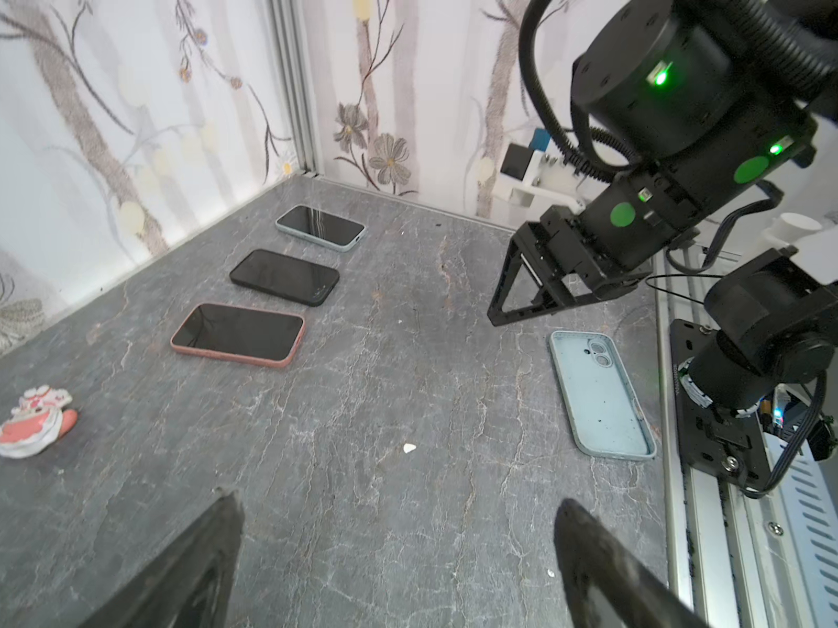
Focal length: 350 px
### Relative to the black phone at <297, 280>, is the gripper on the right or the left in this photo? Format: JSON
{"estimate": "right"}

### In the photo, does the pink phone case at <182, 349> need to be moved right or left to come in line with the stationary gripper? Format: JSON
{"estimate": "right"}

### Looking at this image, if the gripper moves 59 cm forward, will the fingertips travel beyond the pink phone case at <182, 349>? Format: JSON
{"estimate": true}

